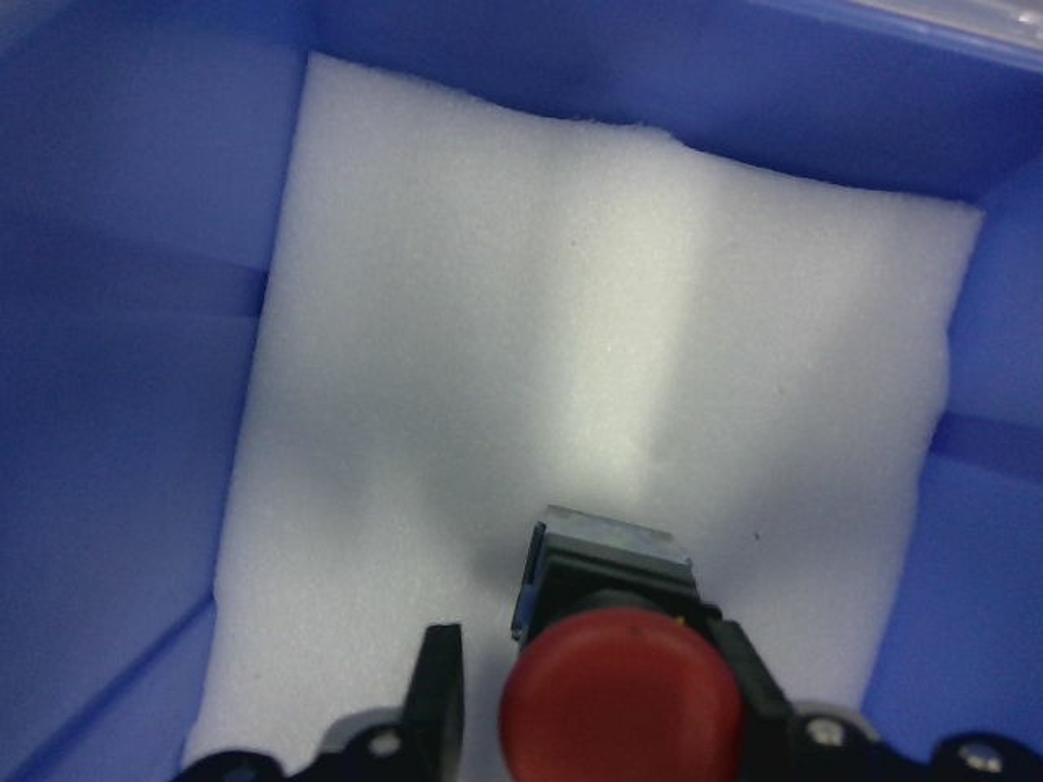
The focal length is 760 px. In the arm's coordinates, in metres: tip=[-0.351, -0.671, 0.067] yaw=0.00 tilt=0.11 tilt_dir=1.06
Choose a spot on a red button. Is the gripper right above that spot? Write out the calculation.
Red button: pixel (621, 696)
Spot straight below the gripper: (580, 663)
Offset right in the picture ≈ 0.004 m
Offset up in the picture ≈ 0.006 m, after correcting for the viewing angle (in raw pixels, the point is below the landing spot)
Picture right, in the arm's axes = (cos(yaw), sin(yaw)) = (cos(0.00), sin(0.00)) = (1.000, 0.000)
Picture up, in the arm's axes = (-sin(yaw), cos(yaw)) = (0.000, 1.000)
Move = offset right · picture right + offset up · picture up = 0.004 · (1.000, 0.000) + 0.006 · (0.000, 1.000) = (0.004, 0.006) m
Target = tip + move = (-0.351, -0.671) + (0.004, 0.006) = (-0.347, -0.665) m
Length of the move = √(0.004² + 0.006²) = 0.007 m
Lined up (within 0.02 m)? 0.007 < 0.02, so yes
